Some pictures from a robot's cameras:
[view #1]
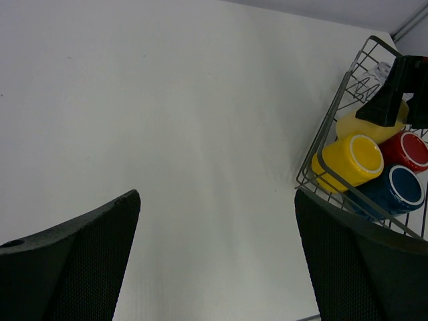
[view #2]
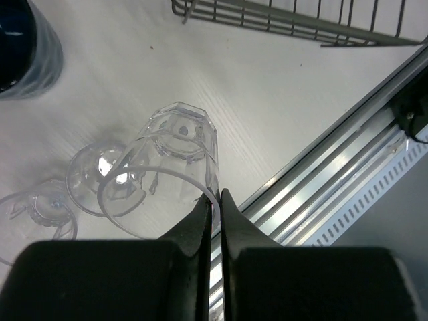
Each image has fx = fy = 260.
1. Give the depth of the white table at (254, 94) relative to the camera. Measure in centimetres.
That's 30.9 cm.
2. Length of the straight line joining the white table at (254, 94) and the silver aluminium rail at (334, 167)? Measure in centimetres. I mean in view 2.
I'd say 15.8 cm.
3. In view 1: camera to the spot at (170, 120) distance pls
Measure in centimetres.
Roughly 46.5 cm.
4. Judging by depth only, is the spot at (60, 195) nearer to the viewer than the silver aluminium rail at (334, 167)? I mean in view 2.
yes
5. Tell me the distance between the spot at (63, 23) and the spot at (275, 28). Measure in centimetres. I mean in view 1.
roughly 47.7 cm
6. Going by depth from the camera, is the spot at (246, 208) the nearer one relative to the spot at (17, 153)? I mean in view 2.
no
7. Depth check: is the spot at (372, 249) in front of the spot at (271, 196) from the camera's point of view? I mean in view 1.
yes
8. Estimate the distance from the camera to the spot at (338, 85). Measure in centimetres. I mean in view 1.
64.9 cm or so.
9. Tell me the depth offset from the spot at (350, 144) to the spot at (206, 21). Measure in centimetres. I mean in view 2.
Depth difference is -8.8 cm.
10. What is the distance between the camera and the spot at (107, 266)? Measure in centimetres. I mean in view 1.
Around 10.7 cm.
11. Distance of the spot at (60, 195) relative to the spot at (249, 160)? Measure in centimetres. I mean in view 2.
Around 21.2 cm, point to point.
